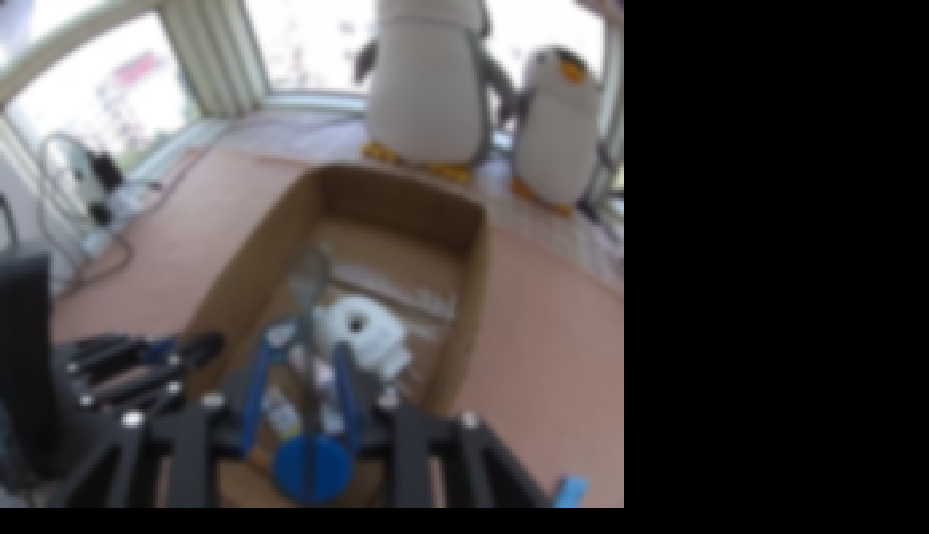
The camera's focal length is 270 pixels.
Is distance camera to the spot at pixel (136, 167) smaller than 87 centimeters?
yes
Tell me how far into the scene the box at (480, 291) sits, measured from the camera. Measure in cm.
15.2 centimeters
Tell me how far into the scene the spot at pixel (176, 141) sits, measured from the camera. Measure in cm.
48.7 centimeters
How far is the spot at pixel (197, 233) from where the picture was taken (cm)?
32.0 centimeters
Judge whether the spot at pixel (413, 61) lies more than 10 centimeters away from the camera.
yes
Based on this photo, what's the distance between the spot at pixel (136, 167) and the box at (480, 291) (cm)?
58.1 centimeters
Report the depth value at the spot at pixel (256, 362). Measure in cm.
9.7 centimeters
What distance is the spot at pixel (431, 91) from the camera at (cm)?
24.8 centimeters
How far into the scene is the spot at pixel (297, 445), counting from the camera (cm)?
13.7 centimeters
